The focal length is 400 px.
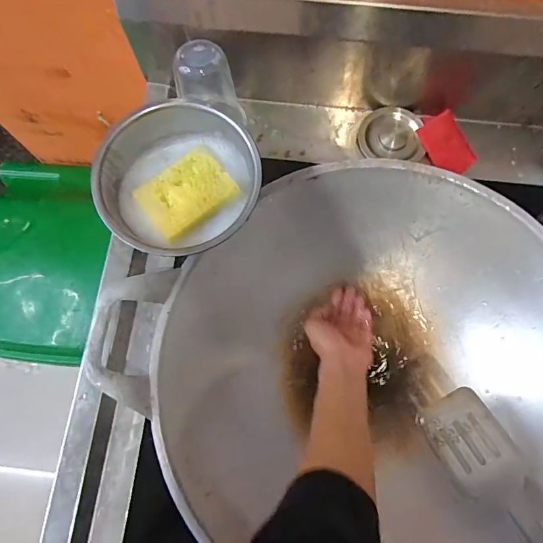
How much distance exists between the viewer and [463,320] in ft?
1.85

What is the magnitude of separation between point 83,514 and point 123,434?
8.3 centimetres

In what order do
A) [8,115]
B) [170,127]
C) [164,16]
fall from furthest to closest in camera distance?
[8,115]
[170,127]
[164,16]

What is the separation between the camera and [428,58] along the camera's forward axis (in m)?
0.48

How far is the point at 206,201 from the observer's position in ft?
1.48

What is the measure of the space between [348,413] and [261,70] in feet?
1.41

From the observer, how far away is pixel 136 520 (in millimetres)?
422

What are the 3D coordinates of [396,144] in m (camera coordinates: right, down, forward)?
(0.160, -0.163, 0.516)

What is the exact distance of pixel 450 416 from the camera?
451mm

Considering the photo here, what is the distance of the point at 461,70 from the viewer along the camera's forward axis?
18.89 inches

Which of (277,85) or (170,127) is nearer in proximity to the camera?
(170,127)

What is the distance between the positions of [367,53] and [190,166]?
10.30 inches

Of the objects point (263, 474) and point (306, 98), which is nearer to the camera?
point (263, 474)

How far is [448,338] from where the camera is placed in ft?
1.88

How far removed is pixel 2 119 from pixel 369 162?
640 millimetres

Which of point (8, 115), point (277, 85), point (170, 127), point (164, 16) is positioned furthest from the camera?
point (8, 115)

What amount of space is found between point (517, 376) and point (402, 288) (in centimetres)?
18.2

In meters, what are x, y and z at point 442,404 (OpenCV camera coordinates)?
(0.195, 0.152, 0.459)

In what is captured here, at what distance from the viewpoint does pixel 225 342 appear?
0.52 metres

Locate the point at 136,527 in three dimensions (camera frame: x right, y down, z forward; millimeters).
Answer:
(-141, 268, 420)

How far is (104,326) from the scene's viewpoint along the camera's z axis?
42.2 centimetres

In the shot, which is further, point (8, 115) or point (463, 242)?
point (8, 115)

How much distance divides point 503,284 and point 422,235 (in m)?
0.12
